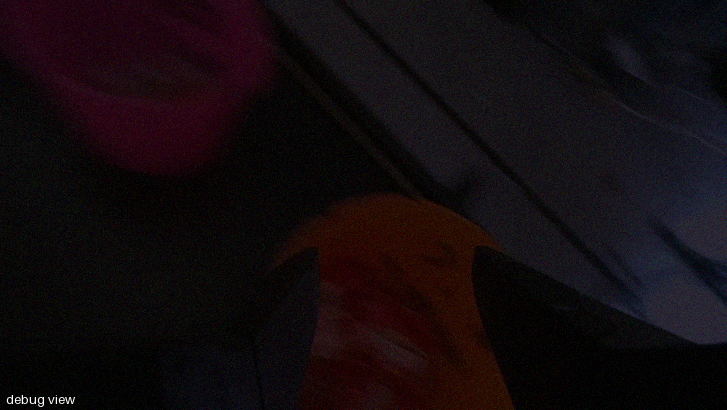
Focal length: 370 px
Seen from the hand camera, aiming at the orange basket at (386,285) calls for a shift down.
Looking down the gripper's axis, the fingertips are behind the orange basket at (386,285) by 15.8cm.
